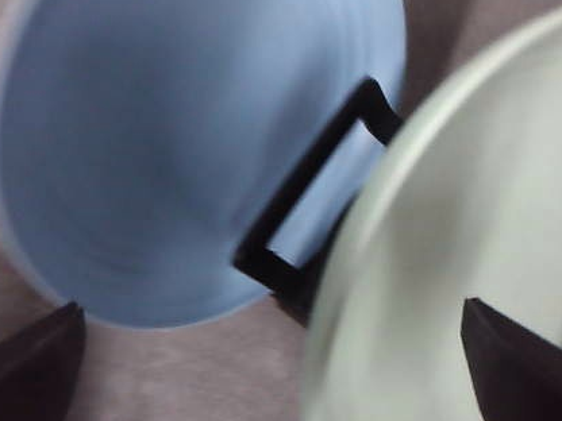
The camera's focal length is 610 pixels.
camera-to-point <354, 95> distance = 272 millimeters
front-most of point <343, 286>, point <197, 290> = Point <343, 286>
point <74, 325> depth from viewpoint = 119 millimeters
point <343, 286> / point <397, 185> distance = 26 millimeters
deeper of point <53, 238> and point <445, 180> = Point <53, 238>
depth to point <397, 185> = 140 millimeters
true distance point <354, 95> to point <53, 238> = 140 millimeters
